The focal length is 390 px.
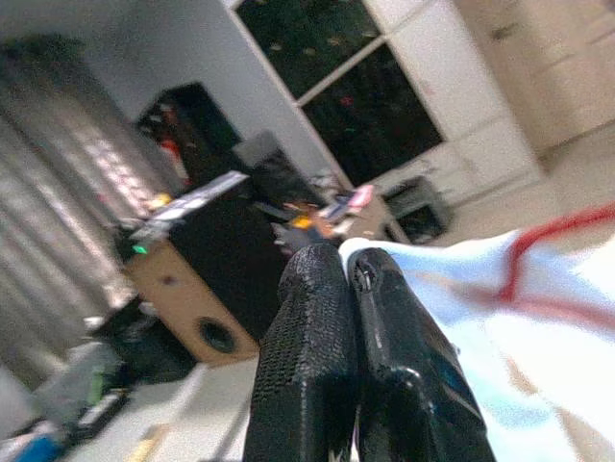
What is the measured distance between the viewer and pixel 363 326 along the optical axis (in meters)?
0.066

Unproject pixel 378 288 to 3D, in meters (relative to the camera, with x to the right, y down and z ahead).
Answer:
(0.013, 0.011, 0.073)

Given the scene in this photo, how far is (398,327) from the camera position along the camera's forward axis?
2.48 inches

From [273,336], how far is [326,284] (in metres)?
0.014

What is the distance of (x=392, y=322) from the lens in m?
0.064

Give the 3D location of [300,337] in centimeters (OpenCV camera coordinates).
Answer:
(-0.1, 1.7, 6.2)

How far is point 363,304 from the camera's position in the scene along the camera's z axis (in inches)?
2.77

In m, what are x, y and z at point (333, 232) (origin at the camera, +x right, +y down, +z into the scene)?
(0.077, 0.005, 1.212)

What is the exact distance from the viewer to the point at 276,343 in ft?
0.212

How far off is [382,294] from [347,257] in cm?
1.8

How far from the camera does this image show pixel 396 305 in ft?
0.221

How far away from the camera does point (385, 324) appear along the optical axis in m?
0.064

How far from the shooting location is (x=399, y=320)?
6.4 cm

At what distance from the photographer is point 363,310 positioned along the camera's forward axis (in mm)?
69
